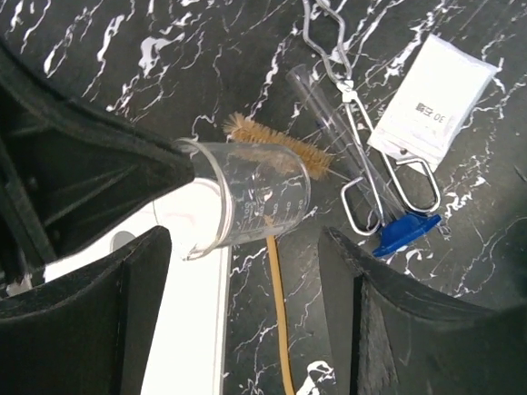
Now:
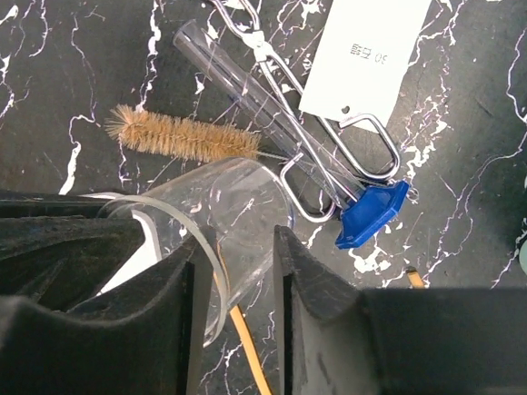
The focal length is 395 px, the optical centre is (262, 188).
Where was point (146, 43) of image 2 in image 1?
[265, 74]
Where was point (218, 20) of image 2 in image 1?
[321, 68]
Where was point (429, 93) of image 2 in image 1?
[474, 152]
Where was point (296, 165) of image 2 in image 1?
[356, 186]
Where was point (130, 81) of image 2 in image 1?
[246, 98]
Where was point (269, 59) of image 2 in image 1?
[353, 102]
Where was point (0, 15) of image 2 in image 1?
[171, 38]
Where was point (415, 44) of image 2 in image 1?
[470, 113]
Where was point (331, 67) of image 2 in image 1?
[398, 116]
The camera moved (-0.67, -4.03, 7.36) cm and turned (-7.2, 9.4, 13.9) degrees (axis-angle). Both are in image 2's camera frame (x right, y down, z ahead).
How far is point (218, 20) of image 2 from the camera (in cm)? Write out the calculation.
Same point in image 1: (321, 68)
Lens distortion: small
Without the rotation = (321, 68) rotated by (7.2, -9.4, -13.9) degrees = (220, 9)
Disparity in y = 9 − 20 = -11 px
Pixels from centre = 9 − 188 = -179 px
Depth = (focal length × move down − pixels from centre × move ahead) ÷ disparity = (395 × (-4.03) − (-179) × 7.36) ÷ (-11) = (-1591.85 − (-1317.44)) ÷ (-11) = -274.41 ÷ (-11) = 24.9 cm
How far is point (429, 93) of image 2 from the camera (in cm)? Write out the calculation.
Same point in image 1: (474, 152)
Lens distortion: small
Without the rotation = (474, 152) rotated by (7.2, -9.4, -13.9) degrees = (382, 65)
Disparity in x = 382 − 429 = -47 px
Pixels from centre = 382 − 262 = 120 px
Depth = (focal length × move right − pixels from centre × move ahead) ÷ disparity = (395 × (-0.67) − 120 × 7.36) ÷ (-47) = (-264.65 − 883.2) ÷ (-47) = -1147.85 ÷ (-47) = 24.4 cm
